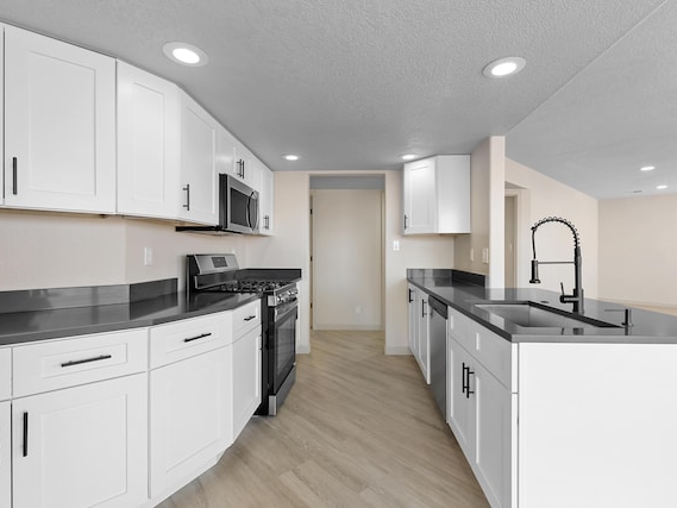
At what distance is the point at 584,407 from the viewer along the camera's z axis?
112 centimetres

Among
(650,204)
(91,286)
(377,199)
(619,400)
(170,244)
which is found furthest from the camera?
(650,204)

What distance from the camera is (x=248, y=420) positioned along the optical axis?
6.80 ft

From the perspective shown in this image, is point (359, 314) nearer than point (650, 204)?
Yes

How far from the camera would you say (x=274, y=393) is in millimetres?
2311

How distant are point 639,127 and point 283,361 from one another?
3.83 meters

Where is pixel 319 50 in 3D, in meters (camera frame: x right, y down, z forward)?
(-0.09, -0.97, 1.48)

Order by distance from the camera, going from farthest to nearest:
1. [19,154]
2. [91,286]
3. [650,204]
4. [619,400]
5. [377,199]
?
[650,204] → [377,199] → [91,286] → [19,154] → [619,400]

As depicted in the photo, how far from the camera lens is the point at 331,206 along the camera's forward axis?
4869mm

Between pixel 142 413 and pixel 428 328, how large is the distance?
6.56 feet

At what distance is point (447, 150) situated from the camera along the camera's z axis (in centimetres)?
292

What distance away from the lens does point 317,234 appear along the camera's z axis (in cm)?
489

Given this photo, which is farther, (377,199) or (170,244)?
(377,199)

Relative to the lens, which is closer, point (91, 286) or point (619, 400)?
point (619, 400)

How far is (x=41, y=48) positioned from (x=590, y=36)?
2.43 meters

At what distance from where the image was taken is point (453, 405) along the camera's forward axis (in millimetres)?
1875

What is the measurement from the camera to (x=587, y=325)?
130cm

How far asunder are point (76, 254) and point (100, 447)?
102 cm

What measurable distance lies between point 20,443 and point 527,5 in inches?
97.1

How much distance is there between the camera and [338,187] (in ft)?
15.7

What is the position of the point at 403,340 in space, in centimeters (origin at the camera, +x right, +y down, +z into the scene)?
(80, 105, 370)

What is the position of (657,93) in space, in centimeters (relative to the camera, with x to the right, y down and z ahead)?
(232, -116, 216)

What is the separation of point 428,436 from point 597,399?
1.17 m
